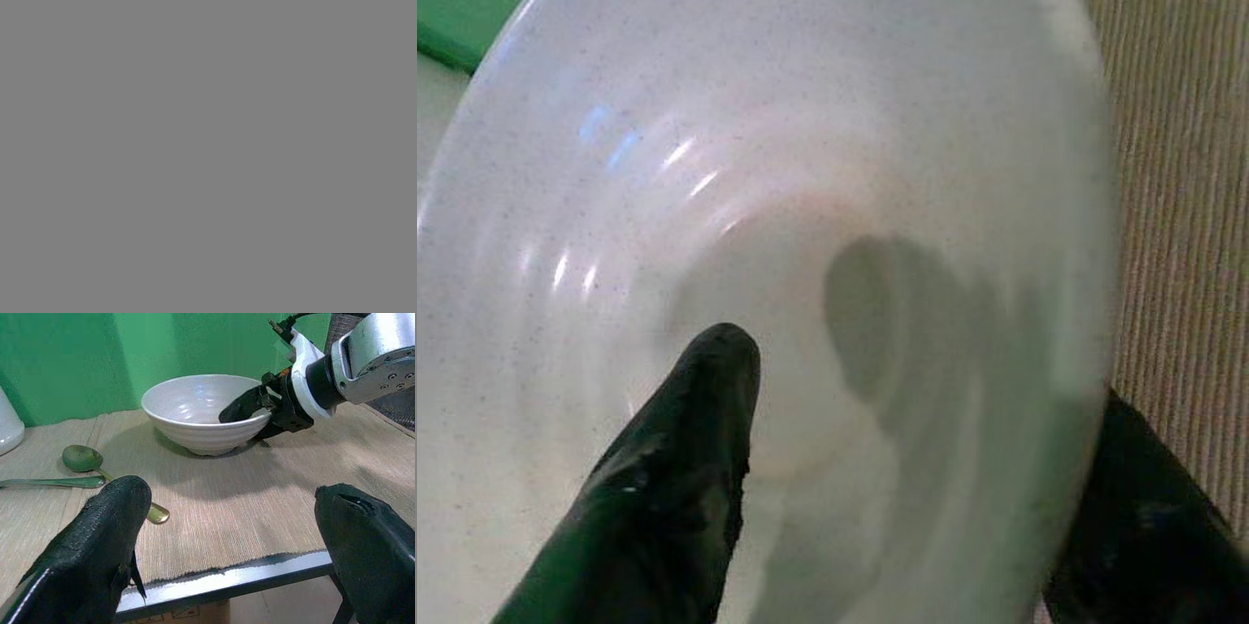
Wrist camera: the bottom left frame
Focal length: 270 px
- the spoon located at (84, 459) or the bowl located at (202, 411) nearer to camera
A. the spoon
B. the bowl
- A.
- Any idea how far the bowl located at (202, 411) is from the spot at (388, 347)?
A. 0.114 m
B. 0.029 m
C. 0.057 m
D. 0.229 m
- D.
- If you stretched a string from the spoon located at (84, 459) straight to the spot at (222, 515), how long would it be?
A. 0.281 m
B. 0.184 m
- B.
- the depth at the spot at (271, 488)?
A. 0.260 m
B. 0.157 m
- A.
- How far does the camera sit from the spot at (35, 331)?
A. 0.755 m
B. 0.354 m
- B.
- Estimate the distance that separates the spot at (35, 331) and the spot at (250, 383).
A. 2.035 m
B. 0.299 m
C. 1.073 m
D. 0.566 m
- B.
